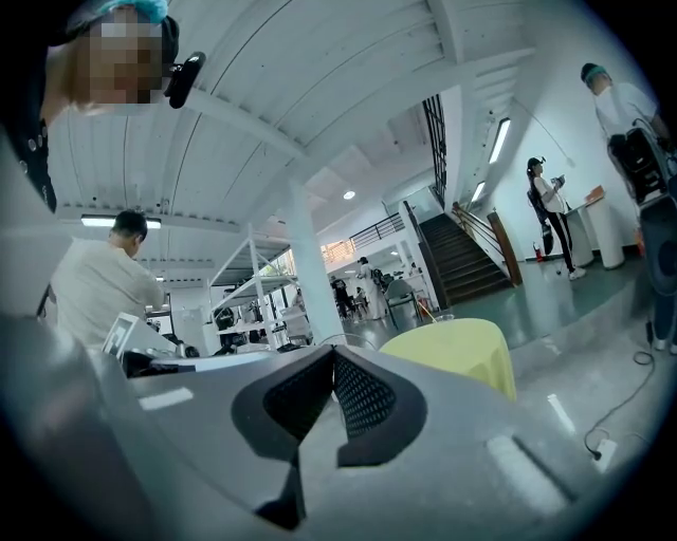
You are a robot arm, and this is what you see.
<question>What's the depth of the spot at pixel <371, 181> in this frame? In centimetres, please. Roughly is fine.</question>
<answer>About 705 cm.</answer>
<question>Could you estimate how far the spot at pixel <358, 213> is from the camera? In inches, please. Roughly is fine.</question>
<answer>It's about 318 in away.</answer>
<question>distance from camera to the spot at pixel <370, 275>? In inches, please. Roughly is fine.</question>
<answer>Close to 161 in.</answer>
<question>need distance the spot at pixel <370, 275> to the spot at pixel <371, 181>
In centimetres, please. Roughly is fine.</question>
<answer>Just about 531 cm.</answer>
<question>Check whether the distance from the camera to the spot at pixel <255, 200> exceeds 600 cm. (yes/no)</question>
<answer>no</answer>
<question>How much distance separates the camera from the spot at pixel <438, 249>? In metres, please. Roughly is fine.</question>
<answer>Maybe 4.02 m.</answer>
